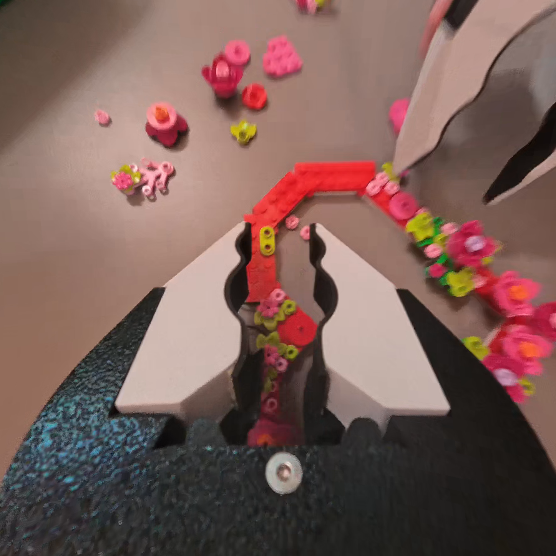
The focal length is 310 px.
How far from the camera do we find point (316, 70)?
0.646 ft

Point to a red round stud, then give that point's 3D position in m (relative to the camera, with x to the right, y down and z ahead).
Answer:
(254, 95), at (-0.015, -0.115, 0.188)

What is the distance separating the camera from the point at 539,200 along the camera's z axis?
0.199 meters

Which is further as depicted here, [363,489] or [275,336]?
[275,336]

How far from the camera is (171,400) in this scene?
0.066m

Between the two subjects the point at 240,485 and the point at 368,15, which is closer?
the point at 240,485

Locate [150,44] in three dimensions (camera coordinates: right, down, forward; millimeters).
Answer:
(-81, -149, 188)

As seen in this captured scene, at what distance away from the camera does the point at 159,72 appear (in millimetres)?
186

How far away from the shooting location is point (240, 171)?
18.3cm

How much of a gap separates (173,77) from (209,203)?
8.6 centimetres

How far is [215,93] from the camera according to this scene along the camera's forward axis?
188 mm

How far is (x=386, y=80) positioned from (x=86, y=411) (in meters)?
0.239

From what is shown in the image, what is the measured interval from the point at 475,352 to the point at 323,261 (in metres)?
0.115

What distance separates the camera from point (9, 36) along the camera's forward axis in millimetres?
180

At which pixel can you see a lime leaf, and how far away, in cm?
[243,130], 18.1 cm

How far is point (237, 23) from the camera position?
196 millimetres

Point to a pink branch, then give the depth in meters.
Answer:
(155,176), 0.174 meters

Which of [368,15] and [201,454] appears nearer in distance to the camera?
[201,454]

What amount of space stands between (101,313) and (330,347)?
137 millimetres

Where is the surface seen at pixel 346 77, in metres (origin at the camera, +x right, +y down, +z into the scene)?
(0.046, -0.135, 0.198)

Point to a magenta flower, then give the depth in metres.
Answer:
(221, 76), 0.173 metres
